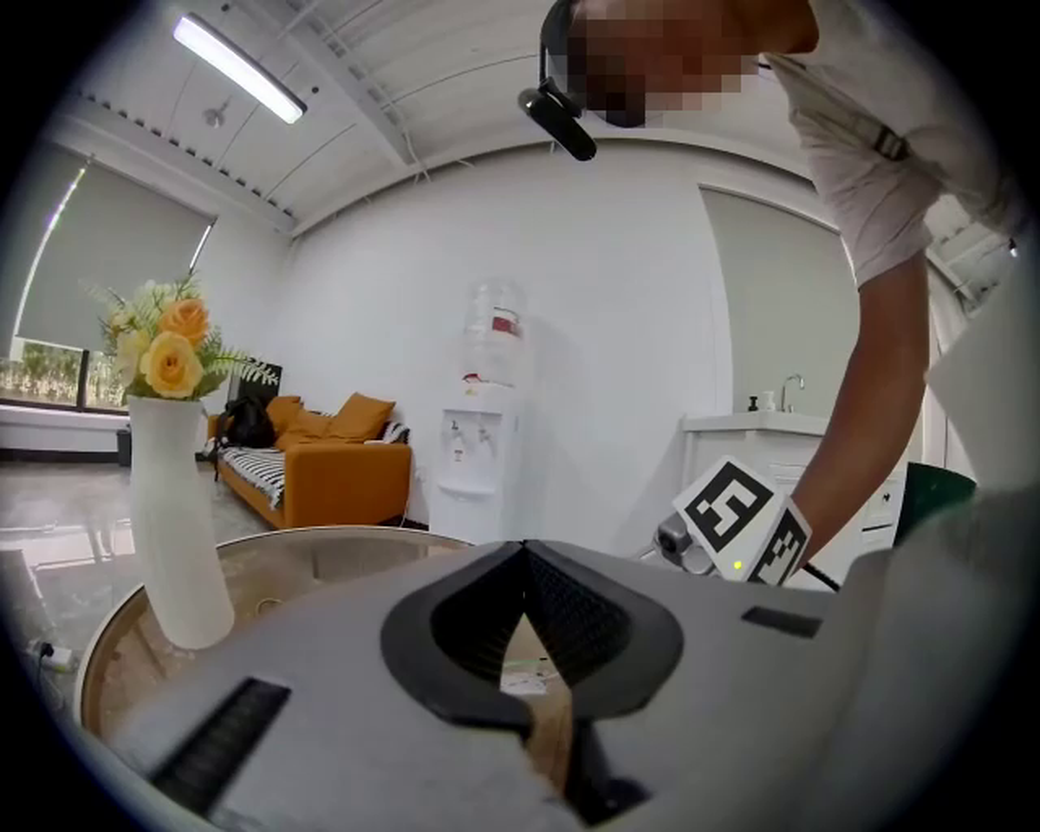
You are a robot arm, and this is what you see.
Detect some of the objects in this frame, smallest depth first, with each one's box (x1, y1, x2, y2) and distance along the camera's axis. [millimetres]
- orange sofa: [218, 396, 411, 530]; 866 mm
- white water dispenser: [431, 382, 518, 544]; 930 mm
- orange cushion: [327, 393, 396, 442]; 1310 mm
- orange cushion: [275, 408, 332, 452]; 1398 mm

